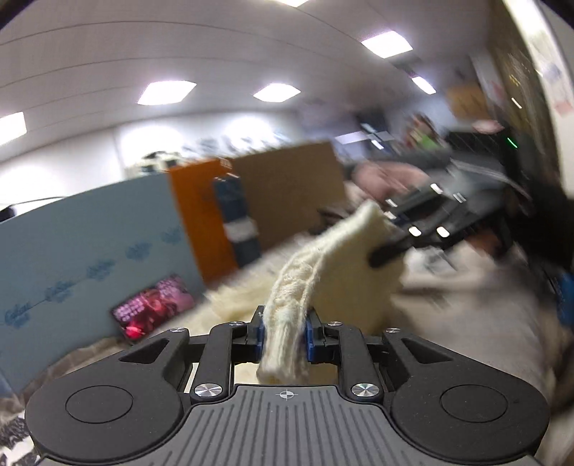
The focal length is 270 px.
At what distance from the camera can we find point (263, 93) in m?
4.131

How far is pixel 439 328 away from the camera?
0.777 feet

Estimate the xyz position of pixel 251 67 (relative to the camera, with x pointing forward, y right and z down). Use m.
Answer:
(3.093, -0.515, -2.494)

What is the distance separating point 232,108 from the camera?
4468 millimetres

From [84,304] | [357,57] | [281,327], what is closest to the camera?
[281,327]

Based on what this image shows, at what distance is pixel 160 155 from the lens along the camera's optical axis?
337.0cm

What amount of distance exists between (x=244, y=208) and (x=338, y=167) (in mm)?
372

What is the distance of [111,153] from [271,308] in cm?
405.7

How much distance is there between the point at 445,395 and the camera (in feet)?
0.170

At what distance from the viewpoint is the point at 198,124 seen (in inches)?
155.86

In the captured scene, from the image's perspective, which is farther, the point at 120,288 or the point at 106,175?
the point at 106,175

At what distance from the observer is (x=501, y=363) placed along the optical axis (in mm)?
155

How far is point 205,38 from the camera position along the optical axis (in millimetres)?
2061

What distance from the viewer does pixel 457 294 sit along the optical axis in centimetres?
28.1

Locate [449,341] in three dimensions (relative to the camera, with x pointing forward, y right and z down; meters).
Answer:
(0.213, 0.155, 0.090)

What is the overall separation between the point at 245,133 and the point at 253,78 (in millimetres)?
1240

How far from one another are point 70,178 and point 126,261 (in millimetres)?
3569

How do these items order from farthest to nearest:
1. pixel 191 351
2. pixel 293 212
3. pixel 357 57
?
pixel 357 57
pixel 293 212
pixel 191 351

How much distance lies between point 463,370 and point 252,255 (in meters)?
0.552

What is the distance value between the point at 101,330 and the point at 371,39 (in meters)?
4.009

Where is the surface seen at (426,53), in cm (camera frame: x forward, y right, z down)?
(313.1, 227.3, -320.6)

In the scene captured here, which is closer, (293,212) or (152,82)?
(293,212)

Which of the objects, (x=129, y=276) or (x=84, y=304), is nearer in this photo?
(x=84, y=304)
